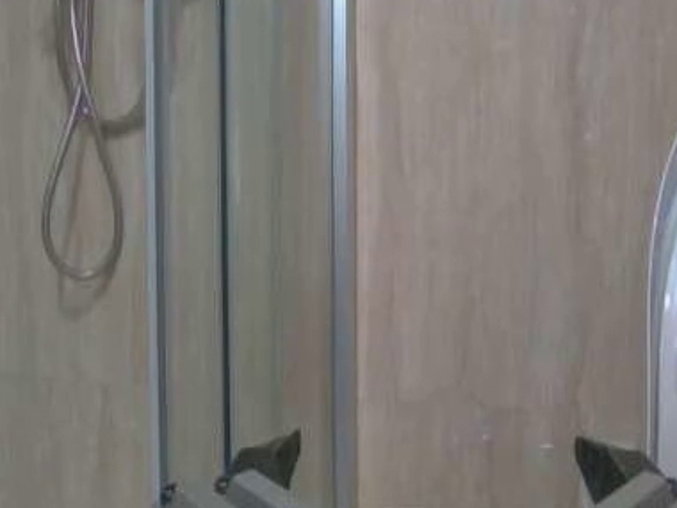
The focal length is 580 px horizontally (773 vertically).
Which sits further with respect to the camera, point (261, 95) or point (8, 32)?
point (8, 32)

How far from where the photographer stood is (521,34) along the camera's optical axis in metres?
0.898

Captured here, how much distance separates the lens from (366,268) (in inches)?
38.42

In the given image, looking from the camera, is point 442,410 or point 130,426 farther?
point 130,426

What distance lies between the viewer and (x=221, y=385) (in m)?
0.638

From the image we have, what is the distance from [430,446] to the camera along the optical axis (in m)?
0.936

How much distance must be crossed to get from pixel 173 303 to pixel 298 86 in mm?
370

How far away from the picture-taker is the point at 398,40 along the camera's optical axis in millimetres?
961

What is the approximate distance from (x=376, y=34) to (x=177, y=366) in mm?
555

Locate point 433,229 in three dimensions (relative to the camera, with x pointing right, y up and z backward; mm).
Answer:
(156, 31, -940)

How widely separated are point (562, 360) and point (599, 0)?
428mm

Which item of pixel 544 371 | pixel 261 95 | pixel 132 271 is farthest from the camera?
pixel 132 271

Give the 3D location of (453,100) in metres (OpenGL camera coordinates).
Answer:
(0.187, 0.187, -0.932)

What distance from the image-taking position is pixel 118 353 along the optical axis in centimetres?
107.4

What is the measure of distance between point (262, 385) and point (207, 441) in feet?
0.455

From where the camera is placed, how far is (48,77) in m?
1.117

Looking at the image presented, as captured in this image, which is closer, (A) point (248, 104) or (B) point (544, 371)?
(A) point (248, 104)

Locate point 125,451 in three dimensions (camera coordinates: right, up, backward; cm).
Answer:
(-37.0, -26.1, -106.8)

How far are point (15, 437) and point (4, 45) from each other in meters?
0.536

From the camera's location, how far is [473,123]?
0.922 meters

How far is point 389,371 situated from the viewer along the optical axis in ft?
3.146

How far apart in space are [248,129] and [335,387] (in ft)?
1.199

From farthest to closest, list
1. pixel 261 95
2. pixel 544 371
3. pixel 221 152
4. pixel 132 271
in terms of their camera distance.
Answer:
1. pixel 132 271
2. pixel 544 371
3. pixel 261 95
4. pixel 221 152
